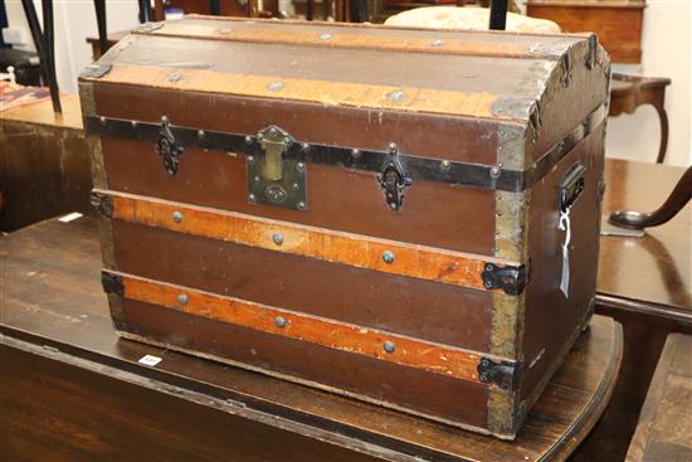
**How far does the trunk body at (352, 205) extend at its longest (m)?**
0.7 metres

**Test: the brass lock plate at (277, 173) width greater than 0.13 metres?**
no

**Any idea how far the string on tag at (565, 251) is from the brass lock plate at (277, 173) (m)?**
0.4 metres

